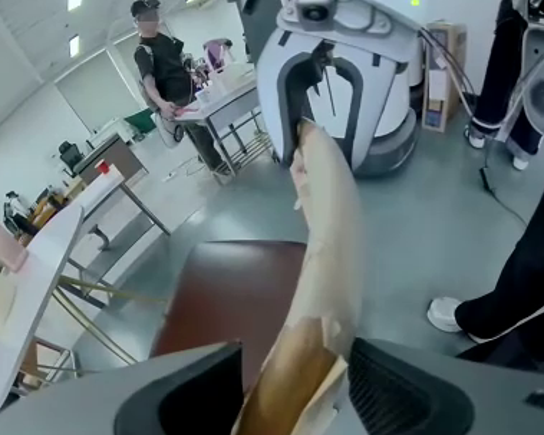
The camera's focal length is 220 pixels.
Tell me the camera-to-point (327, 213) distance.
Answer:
approximately 10.2 centimeters
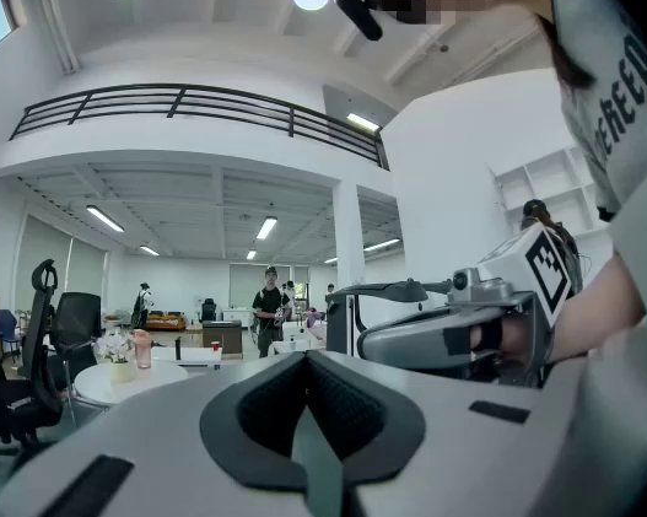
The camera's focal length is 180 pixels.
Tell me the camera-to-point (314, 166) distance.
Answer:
approximately 206.6 centimeters
